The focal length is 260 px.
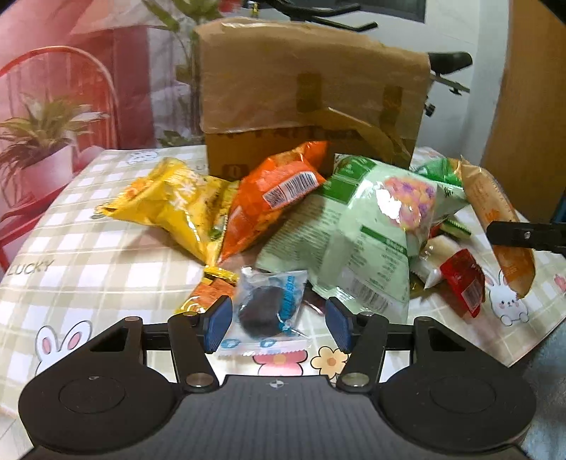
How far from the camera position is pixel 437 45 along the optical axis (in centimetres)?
79.1

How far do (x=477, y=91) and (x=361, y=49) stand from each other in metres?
1.029

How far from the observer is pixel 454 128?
3.220 ft

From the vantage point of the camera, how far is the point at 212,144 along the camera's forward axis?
303 mm

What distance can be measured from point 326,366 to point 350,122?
0.241m

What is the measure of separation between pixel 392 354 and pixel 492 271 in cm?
20.8

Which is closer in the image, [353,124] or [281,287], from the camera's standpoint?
[281,287]

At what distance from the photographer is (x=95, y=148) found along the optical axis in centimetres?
50.8

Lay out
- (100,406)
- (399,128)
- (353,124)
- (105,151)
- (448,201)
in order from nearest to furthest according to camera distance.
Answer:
(100,406), (448,201), (353,124), (399,128), (105,151)

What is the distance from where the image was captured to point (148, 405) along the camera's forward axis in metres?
0.046

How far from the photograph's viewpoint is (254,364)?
182 mm

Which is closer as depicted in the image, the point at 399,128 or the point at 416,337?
the point at 416,337

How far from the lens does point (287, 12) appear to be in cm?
67.3

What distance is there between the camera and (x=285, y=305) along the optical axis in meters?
0.204

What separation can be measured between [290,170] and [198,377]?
0.613 ft

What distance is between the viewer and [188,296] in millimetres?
228

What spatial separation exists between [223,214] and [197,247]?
60 millimetres

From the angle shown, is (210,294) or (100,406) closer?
(100,406)

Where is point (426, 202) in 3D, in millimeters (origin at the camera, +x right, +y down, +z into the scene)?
(116, -29, 182)

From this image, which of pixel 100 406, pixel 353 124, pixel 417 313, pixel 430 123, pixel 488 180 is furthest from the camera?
pixel 430 123

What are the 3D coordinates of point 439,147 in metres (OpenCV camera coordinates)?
(0.801, -0.453, 1.072)

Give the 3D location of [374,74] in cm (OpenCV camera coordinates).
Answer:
(11.8, -19.9, 25.9)

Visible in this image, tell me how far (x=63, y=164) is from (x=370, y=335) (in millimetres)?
663
